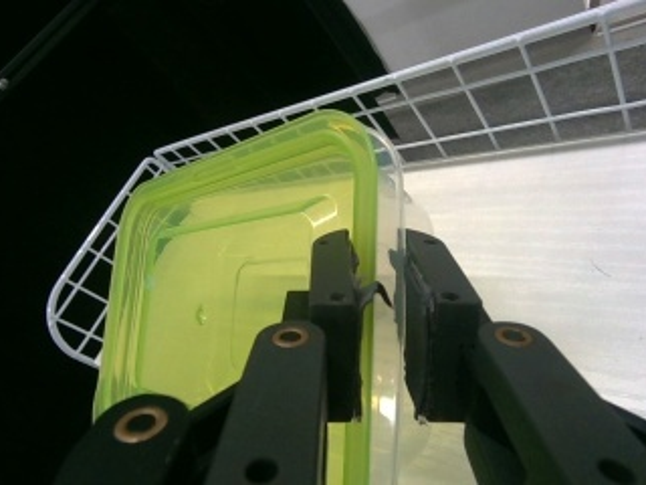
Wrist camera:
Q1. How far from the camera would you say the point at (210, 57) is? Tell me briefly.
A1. Relative to the camera, the point at (210, 57) sits at a depth of 134.5 cm.

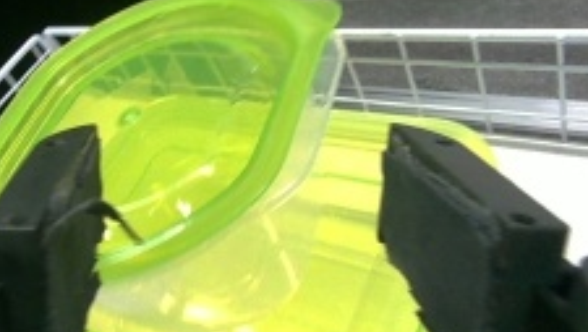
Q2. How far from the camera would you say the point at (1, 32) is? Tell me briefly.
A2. Relative to the camera, the point at (1, 32) sits at a depth of 117.5 cm.

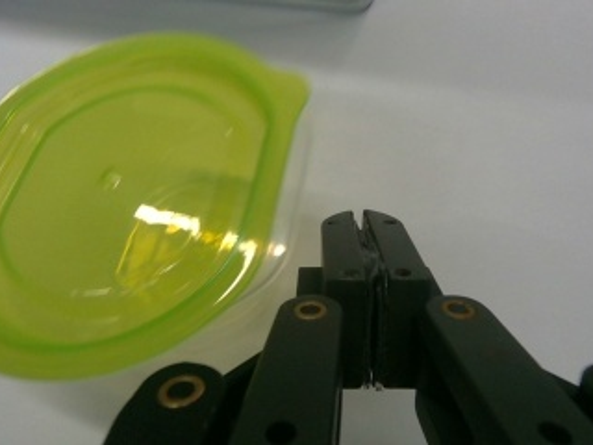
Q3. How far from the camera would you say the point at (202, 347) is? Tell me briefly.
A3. Relative to the camera, the point at (202, 347) sits at a depth of 14.7 cm.

